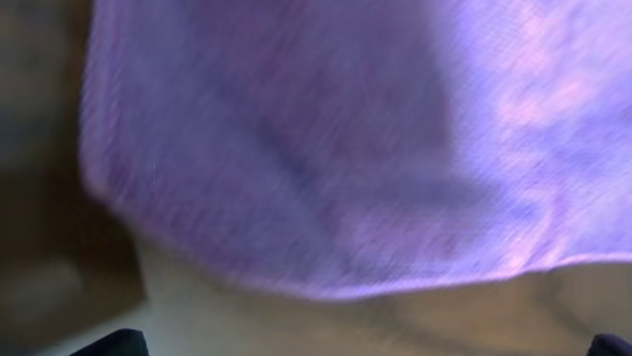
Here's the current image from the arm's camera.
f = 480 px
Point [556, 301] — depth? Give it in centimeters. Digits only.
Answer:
19.0
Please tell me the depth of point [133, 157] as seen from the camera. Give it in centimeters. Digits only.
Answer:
10.5
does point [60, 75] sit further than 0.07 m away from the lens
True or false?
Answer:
true
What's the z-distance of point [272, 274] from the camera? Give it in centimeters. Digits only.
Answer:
11.6
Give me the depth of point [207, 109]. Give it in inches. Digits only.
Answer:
4.4
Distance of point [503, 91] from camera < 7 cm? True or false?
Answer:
false
